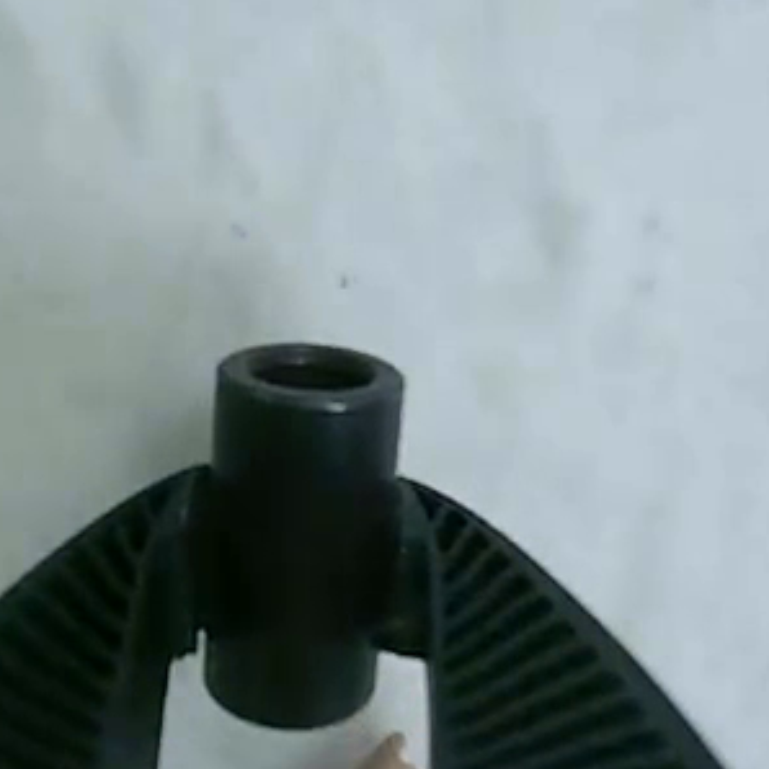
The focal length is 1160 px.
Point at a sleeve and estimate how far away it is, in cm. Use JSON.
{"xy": [303, 432], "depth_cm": 11.0}
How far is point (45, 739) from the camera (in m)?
0.09
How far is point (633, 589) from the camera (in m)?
0.14
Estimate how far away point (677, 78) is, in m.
0.13
